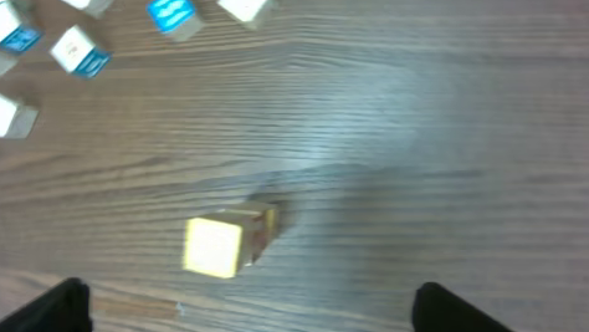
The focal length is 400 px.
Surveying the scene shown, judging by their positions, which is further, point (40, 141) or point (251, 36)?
point (40, 141)

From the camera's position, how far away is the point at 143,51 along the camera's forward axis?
0.360 meters

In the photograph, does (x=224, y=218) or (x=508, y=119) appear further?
(x=508, y=119)

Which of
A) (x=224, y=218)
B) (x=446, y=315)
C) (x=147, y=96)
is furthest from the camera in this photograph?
(x=147, y=96)

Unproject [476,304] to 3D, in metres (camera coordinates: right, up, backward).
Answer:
(0.138, -0.105, -0.320)

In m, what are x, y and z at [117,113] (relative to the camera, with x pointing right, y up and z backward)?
(-0.166, 0.049, -0.365)

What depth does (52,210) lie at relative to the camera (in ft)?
1.237

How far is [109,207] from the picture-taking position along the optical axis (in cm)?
36.7

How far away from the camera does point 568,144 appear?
30.9 cm

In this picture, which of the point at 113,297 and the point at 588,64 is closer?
the point at 588,64

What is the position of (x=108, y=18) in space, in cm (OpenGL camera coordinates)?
(-17.7, 14.1, -36.5)

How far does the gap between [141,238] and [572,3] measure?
39.6cm

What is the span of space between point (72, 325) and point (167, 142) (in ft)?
0.946

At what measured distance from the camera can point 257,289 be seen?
0.347m

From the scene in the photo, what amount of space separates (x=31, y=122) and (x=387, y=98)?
33.8 cm

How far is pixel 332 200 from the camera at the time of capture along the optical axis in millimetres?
336

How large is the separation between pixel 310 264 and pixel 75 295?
26.7 centimetres

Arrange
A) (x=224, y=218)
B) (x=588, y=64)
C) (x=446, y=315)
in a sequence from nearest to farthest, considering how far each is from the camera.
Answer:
(x=446, y=315), (x=224, y=218), (x=588, y=64)

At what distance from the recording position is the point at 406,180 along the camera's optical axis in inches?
12.87

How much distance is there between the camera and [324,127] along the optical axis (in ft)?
1.102

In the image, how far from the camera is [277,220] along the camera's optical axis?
0.340 metres

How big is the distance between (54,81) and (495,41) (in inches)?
15.50

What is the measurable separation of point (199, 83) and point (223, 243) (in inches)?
7.02
